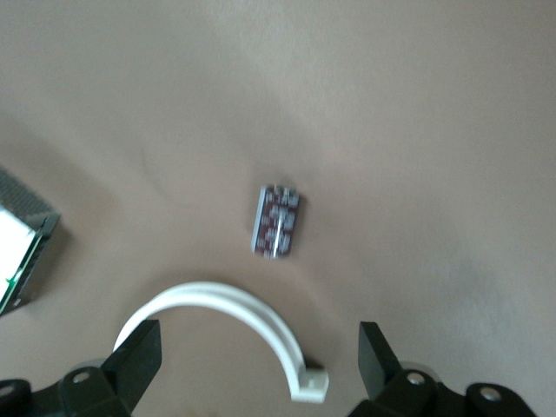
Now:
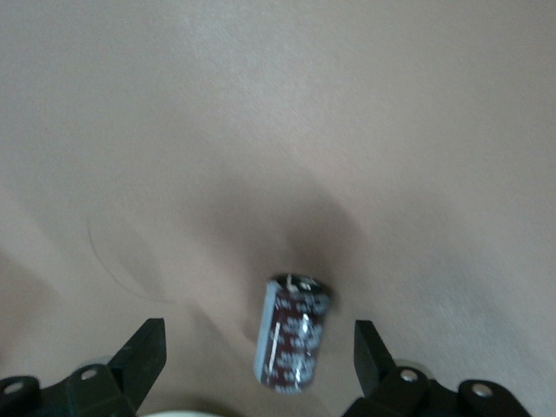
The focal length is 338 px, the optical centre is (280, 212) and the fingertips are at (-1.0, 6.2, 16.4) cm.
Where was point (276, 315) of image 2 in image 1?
[264, 207]
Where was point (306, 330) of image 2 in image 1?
[284, 216]
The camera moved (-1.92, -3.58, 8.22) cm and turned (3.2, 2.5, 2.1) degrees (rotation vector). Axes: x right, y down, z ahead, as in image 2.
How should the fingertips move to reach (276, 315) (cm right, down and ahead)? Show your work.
Same point in image 1: (264, 207)
Lens distortion: small
Corrected for the turn = (264, 207) rotated by (-3.2, -2.5, -2.1) degrees = (249, 227)
Parallax in y = 227 - 315 = -88 px
Pixels from centre = 227 - 212 = 15 px
Depth = (focal length * move down - pixels from centre * move ahead) / parallax = (338 * (-3.58) - 15 * 8.22) / (-88) = (-1210.04 - 123.3) / (-88) = -1333.34 / (-88) = 15.2 cm
Right of the camera = (x - centre x) * depth / focal length = (276 - 280) * 15.2 / 338 = -0.2 cm
Down from the camera = (y - centre y) * depth / focal length = (315 - 212) * 15.2 / 338 = 4.6 cm
From the fingertips = (right, down, depth) - fingertips = (-0.2, 4.6, 15.2) - (-1.0, 6.2, 16.4) = (0.8, -1.6, -1.2) cm
Would closing now pinch that exact spot? maybe
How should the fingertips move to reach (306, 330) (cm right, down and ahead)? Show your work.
Same point in image 1: (284, 216)
Lens distortion: small
Corrected for the turn = (284, 216) rotated by (-3.2, -2.5, -2.1) degrees = (270, 235)
Parallax in y = 235 - 330 = -95 px
Pixels from centre = 235 - 212 = 23 px
Depth = (focal length * move down - pixels from centre * move ahead) / parallax = (338 * (-3.58) - 23 * 8.22) / (-95) = (-1210.04 - 189.06) / (-95) = -1399.1 / (-95) = 14.7 cm
Right of the camera = (x - centre x) * depth / focal length = (306 - 280) * 14.7 / 338 = 1.1 cm
Down from the camera = (y - centre y) * depth / focal length = (330 - 212) * 14.7 / 338 = 5.1 cm
From the fingertips = (right, down, depth) - fingertips = (1.1, 5.1, 14.7) - (-1.0, 6.2, 16.4) = (2.1, -1.1, -1.7) cm
Would closing now pinch that exact spot? maybe
